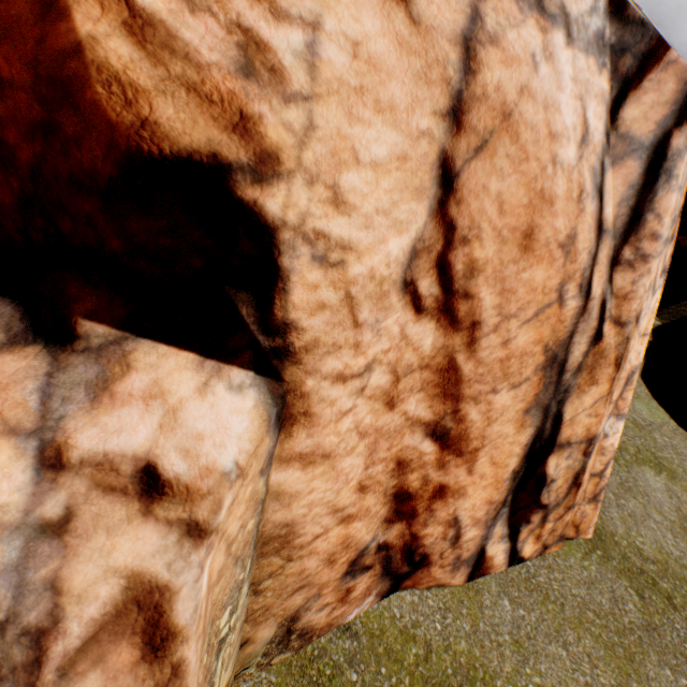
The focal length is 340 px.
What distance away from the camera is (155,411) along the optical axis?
197 cm

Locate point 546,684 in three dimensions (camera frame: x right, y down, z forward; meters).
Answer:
(2.95, 4.94, 4.98)

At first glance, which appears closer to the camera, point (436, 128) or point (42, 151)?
point (42, 151)

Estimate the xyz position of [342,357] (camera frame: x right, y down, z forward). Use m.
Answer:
(0.00, 0.12, 2.73)

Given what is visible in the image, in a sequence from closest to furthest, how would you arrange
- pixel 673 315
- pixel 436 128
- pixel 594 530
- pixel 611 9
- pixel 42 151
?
pixel 42 151, pixel 436 128, pixel 611 9, pixel 594 530, pixel 673 315

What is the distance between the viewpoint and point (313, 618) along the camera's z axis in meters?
4.07

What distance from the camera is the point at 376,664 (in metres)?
4.32

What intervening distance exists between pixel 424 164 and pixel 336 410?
6.70ft

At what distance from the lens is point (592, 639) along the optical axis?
18.5 feet

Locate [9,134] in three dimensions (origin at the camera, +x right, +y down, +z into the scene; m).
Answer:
(-1.65, -1.03, 1.69)

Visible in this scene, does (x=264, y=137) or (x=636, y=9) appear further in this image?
(x=636, y=9)

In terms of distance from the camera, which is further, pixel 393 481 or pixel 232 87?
pixel 393 481

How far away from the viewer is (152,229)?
1.86 m

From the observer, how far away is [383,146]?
91.7 inches

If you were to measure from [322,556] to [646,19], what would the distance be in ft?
22.8

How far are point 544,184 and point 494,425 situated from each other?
9.12 feet

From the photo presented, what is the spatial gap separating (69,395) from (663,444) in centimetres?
1386

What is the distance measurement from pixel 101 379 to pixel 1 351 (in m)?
0.49

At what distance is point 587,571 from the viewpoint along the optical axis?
6457 millimetres

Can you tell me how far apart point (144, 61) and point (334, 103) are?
99 cm

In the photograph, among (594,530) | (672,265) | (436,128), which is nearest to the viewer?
(436,128)

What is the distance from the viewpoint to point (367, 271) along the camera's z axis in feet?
8.46

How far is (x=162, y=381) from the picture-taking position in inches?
81.7
